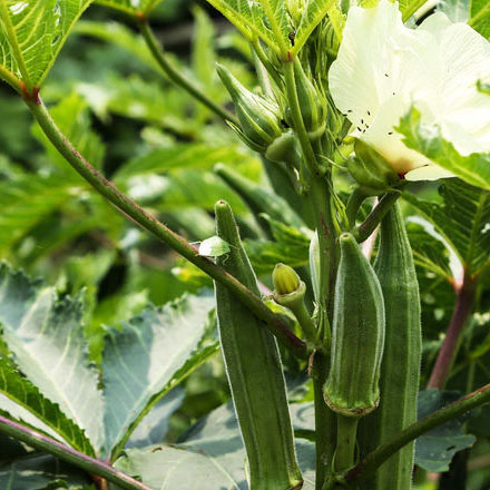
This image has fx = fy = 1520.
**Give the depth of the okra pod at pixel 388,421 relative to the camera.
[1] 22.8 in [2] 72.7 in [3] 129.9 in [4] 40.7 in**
1

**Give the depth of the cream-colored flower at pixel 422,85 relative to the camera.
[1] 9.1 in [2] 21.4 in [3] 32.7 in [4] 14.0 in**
2

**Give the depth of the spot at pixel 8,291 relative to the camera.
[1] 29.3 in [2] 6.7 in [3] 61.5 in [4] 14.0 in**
1

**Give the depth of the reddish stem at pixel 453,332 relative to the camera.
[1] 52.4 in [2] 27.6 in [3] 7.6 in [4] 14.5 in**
2

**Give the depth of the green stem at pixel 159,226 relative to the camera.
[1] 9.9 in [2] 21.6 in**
2

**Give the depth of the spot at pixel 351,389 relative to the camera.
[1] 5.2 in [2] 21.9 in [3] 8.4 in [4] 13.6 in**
2

